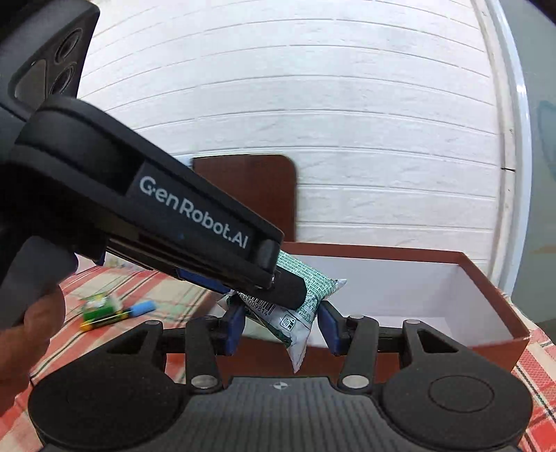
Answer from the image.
Weighing the spot at pixel (217, 408) against the packet near (317, 287) for camera distance, the nearer is the spot at pixel (217, 408).
How much farther the green pack near (101, 306) is than the box near (487, 333) from the camera: 14.3 centimeters.
From the lens, the spot at pixel (88, 263) is about 52.8 centimeters away.
